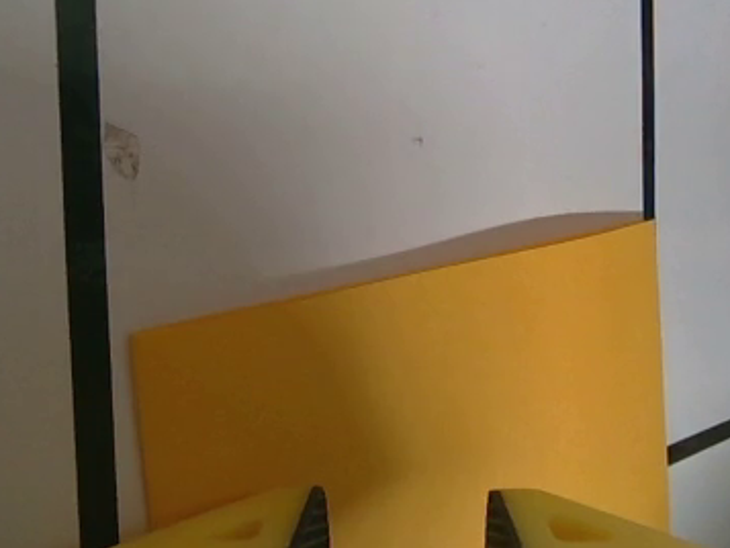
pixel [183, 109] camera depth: 8.6 centimeters.
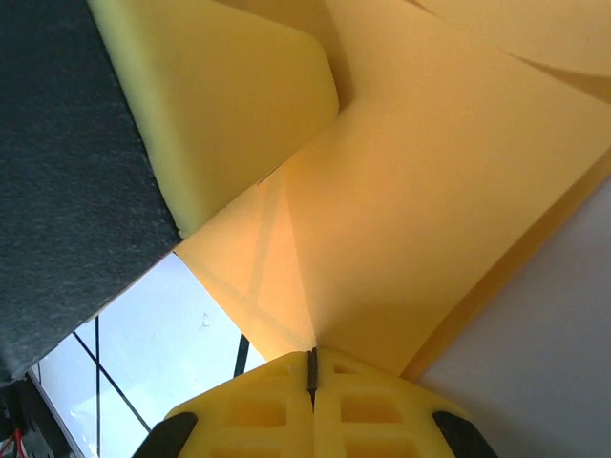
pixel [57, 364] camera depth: 25.2 centimeters.
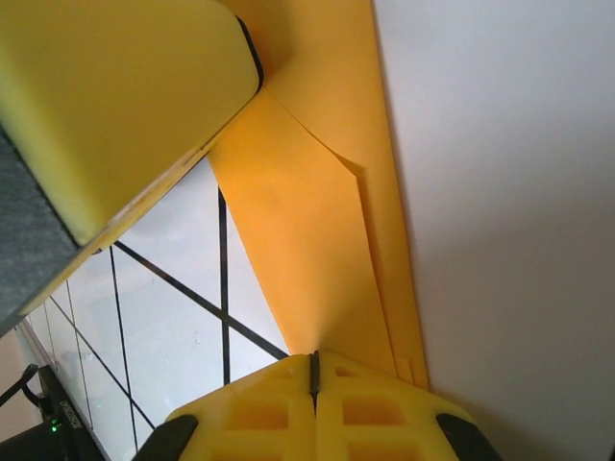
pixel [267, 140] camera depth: 8.8 centimeters.
